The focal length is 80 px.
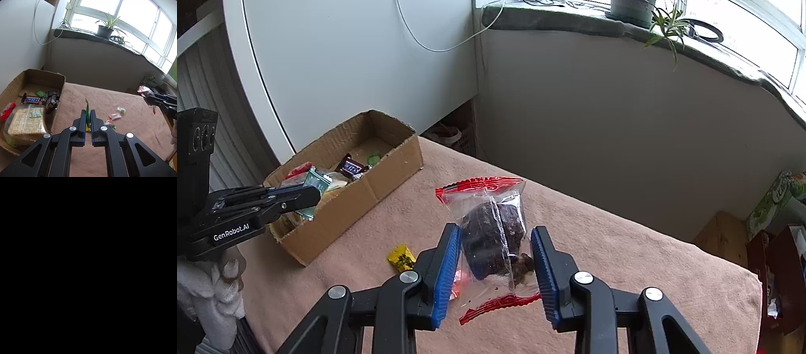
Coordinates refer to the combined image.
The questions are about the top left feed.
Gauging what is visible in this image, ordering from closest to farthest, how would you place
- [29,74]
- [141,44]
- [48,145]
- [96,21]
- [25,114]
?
[48,145] < [25,114] < [29,74] < [96,21] < [141,44]

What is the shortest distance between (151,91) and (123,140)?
0.181 m

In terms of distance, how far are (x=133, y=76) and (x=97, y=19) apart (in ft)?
3.544

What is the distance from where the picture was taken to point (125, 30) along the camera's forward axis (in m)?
1.147

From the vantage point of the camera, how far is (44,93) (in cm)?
25.2

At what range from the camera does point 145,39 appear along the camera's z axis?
119.9cm

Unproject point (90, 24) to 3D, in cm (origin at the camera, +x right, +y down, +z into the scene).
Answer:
(3.4, -105.3, 109.3)

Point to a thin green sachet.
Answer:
(87, 111)

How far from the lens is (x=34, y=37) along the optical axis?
1.107 ft

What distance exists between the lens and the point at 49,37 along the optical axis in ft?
1.779

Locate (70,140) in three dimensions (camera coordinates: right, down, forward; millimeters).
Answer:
(-16, 45, 62)

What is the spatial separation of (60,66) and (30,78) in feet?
1.602

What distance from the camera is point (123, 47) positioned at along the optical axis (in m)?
0.650

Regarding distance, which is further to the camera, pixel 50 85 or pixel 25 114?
pixel 50 85

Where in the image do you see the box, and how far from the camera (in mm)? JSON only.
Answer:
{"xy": [26, 87], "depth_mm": 249}

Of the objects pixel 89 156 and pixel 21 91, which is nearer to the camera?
pixel 89 156

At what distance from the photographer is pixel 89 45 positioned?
0.625 metres

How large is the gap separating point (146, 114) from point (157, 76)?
3.085ft

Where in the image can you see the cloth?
(130,130)

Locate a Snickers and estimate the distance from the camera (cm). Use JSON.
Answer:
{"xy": [32, 100], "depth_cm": 20.4}

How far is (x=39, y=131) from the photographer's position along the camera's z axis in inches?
4.21
